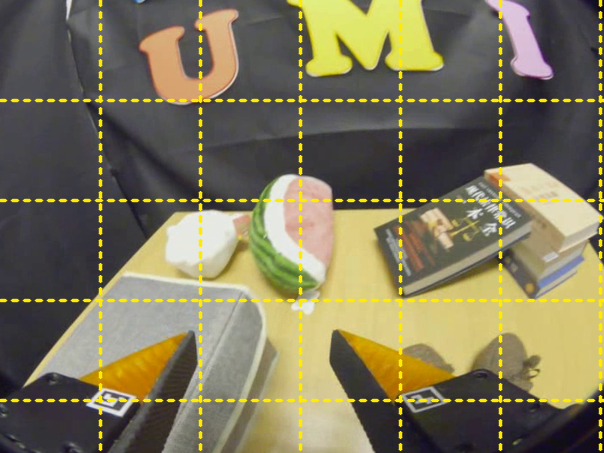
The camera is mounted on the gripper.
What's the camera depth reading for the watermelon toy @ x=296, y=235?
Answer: 429 millimeters
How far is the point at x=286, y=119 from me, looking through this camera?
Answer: 671 millimeters
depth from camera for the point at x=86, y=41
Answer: 517 millimeters
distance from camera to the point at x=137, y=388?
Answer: 74 millimeters
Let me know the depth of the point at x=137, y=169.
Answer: 828 millimeters
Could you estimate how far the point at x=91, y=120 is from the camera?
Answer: 696 millimeters
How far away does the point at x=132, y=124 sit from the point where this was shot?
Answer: 717 millimeters
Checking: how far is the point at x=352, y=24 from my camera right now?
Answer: 490 millimeters
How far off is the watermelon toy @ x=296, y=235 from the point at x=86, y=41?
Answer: 1103 millimeters
